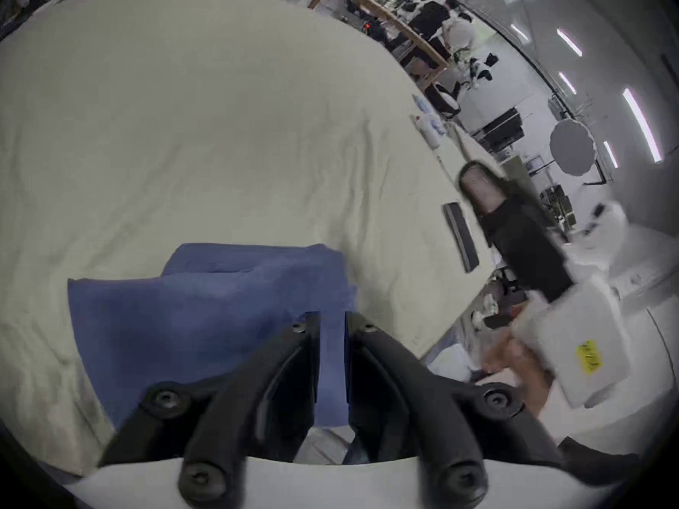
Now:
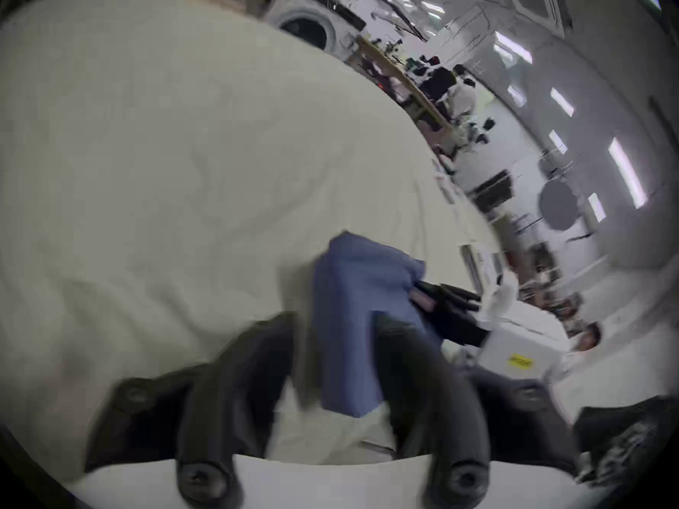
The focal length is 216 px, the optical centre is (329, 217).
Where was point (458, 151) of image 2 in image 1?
[461, 88]
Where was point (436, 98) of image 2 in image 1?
[429, 35]
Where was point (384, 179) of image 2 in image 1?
[295, 132]
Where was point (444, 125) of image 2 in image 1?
[441, 62]
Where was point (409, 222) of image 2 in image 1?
[335, 188]
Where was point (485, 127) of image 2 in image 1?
[487, 63]
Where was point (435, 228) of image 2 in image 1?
[395, 187]
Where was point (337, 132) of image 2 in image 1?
[222, 87]
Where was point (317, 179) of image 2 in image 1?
[157, 168]
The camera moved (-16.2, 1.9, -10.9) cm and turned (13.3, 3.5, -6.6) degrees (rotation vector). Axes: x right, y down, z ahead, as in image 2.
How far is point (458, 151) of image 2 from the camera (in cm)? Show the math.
Match in image 1: (461, 88)
Lens distortion: too large to triangulate
Depth ≈ 356.5 cm
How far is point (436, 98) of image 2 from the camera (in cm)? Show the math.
Match in image 1: (429, 35)
Lens distortion: too large to triangulate
Depth ≈ 298.2 cm
